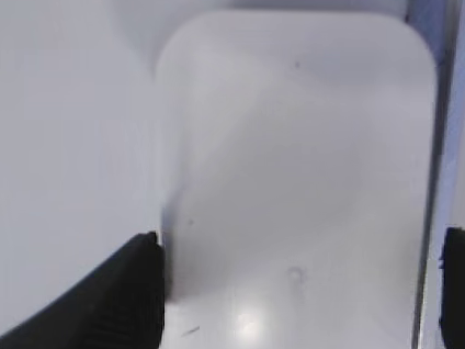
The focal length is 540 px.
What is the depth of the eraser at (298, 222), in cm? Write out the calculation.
Actual size ≈ 6.1 cm
Edges: (166, 222), (422, 222)
Size in pixels = 422 − 166 = 256 px
Depth = focal length × actual size ÷ size in pixels = 540 × 6.1 ÷ 256 = 12.9 cm
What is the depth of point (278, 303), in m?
0.13
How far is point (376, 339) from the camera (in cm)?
14.0
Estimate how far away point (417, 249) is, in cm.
13.3
